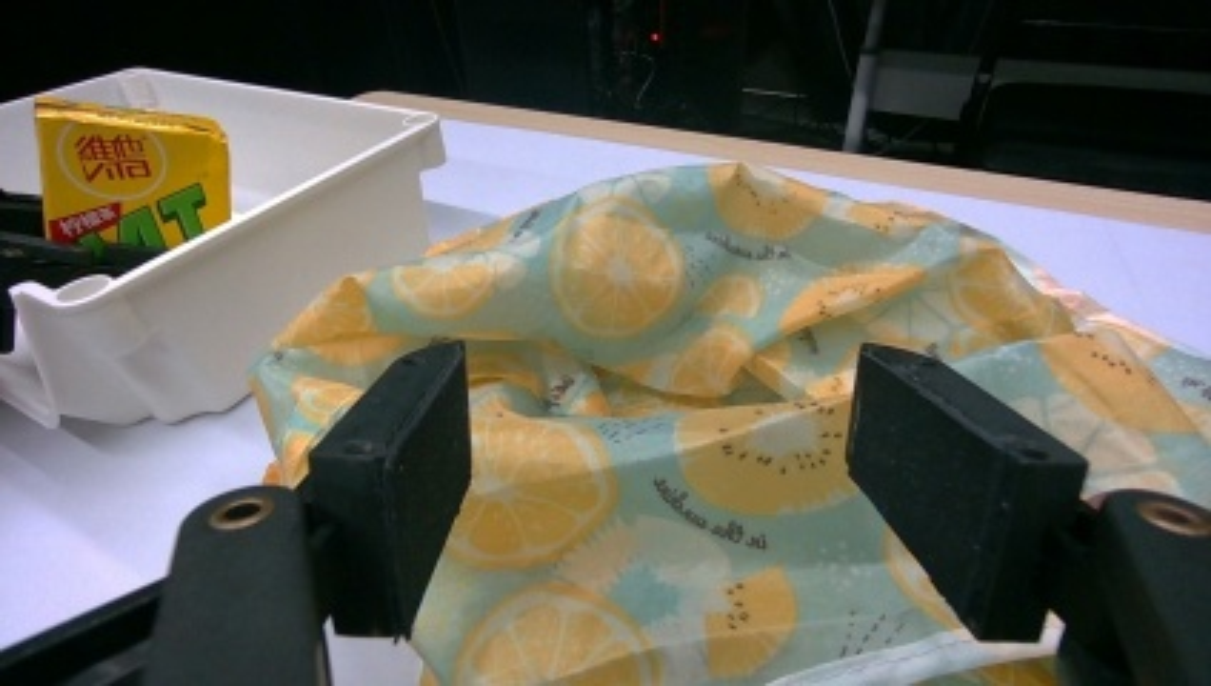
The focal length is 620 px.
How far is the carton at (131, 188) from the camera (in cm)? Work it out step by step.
Real size ≈ 5.6 cm
Edges: (129, 243), (134, 109)
Apparent size = √((134 − 129)² + (243 − 109)²) = 134 px
Distance = focal length × real size ÷ apparent size = 620 × 5.6 ÷ 134 = 25.9 cm
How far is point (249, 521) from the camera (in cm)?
6.1
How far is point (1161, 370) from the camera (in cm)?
19.5
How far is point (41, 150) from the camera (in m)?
0.240
